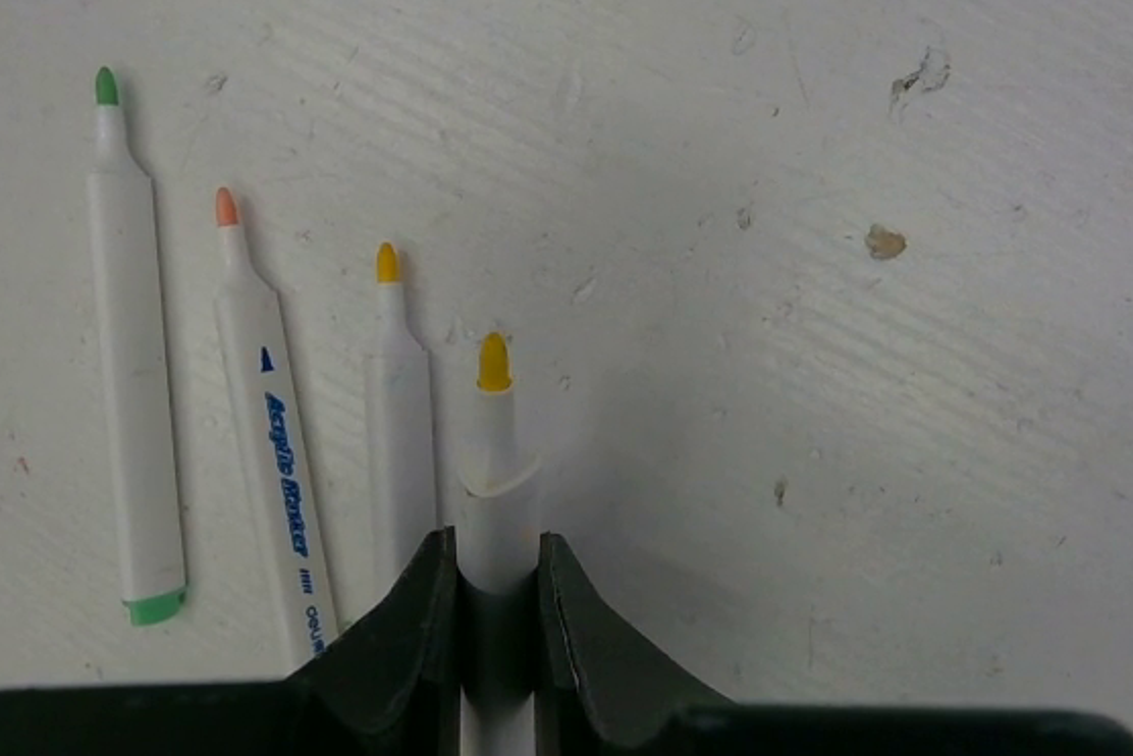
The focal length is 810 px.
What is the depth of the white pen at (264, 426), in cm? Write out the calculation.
Real span: about 1.3 cm
Edge pixels: (234, 432), (301, 420)
Span in the image = sqrt((301 - 234)^2 + (432 - 420)^2) = 68 px
Distance from the camera = focal length * real span / span in the image = 810 * 1.3 / 68 = 15.5 cm
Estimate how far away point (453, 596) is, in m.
0.111
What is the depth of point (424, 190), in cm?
15.0
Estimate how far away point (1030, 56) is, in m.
0.128
